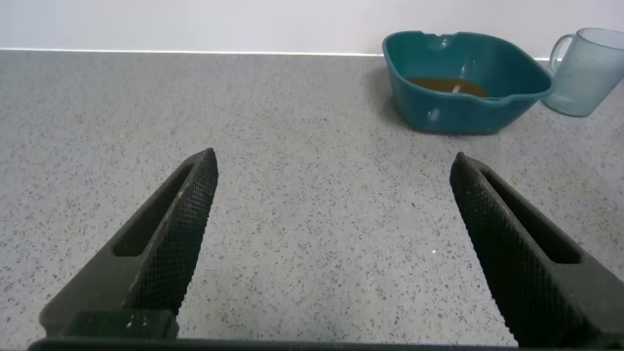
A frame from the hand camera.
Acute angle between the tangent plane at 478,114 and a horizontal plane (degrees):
70
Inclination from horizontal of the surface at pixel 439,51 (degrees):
74
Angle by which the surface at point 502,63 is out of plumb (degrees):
15
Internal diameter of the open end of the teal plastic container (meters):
0.20
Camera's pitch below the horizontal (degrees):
45
